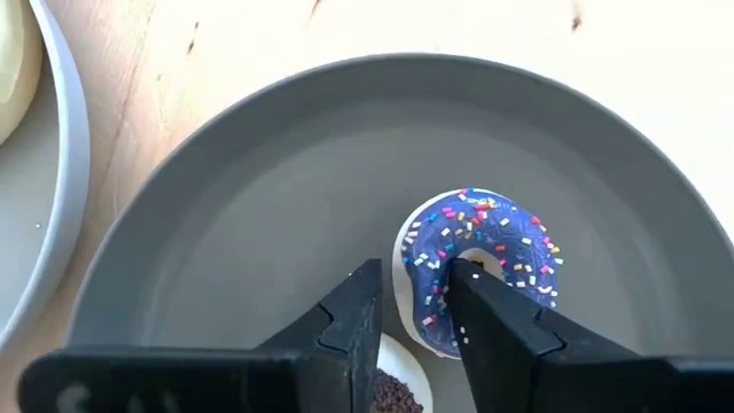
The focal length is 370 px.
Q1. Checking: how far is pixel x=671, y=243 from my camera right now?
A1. 11.7 cm or so.

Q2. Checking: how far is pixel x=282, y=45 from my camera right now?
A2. 13.1 cm or so.

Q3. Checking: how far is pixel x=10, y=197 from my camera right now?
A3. 12.2 cm or so.

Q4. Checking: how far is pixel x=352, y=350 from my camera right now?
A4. 6.0 cm or so.

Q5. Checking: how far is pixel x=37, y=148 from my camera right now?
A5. 12.1 cm or so.

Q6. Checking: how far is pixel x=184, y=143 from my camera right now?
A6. 10.2 cm or so.

